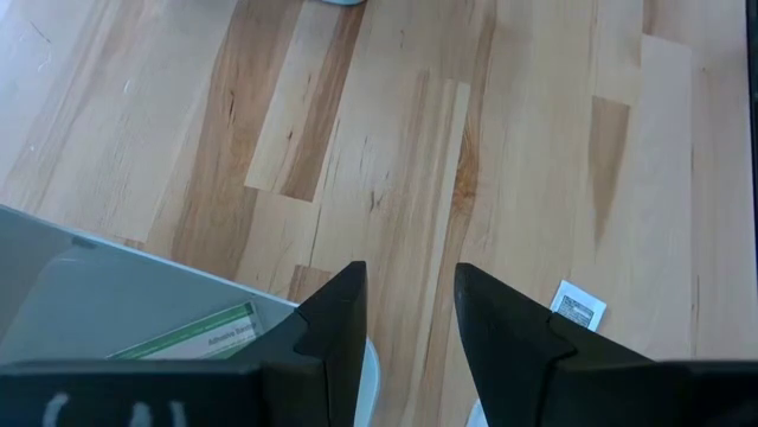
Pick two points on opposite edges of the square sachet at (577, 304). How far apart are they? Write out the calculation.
Actual span ≈ 3.4 cm
Opposite edges: (555, 294), (602, 317)
Span in the image = √((602 − 555)² + (317 − 294)²) = 52 px
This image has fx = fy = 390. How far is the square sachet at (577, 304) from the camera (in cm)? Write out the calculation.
Depth = focal length × actual span / span in the image = 390 × 3.4 / 52 = 25.5 cm
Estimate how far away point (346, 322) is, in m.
0.071
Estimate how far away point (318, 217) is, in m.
0.240
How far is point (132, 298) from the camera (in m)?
0.213
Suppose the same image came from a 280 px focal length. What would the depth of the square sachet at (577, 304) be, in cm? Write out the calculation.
Depth = focal length × actual span / span in the image = 280 × 3.4 / 52 = 18.3 cm
